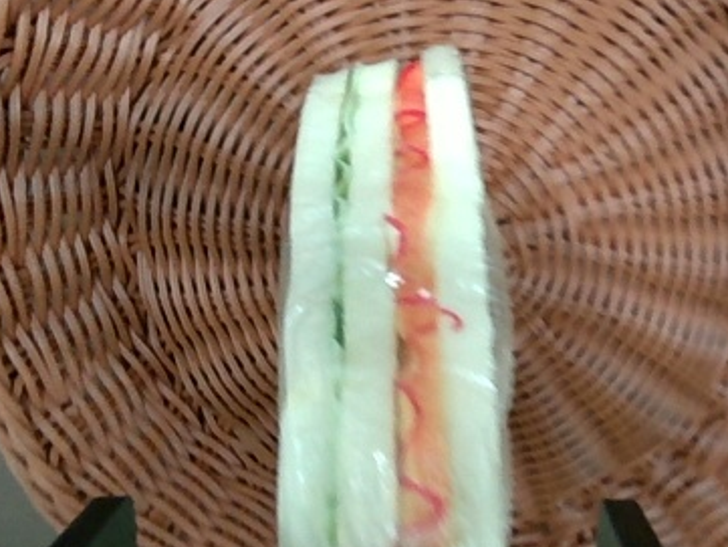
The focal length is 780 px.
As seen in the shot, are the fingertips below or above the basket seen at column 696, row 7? In the shot, the fingertips are below the basket seen at column 696, row 7.
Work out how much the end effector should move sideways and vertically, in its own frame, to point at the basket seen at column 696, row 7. Go 9.4 cm to the right and 11.6 cm up.
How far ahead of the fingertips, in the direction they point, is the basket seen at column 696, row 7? Approximately 9.5 cm.
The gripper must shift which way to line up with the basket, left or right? Going by the photo, right.
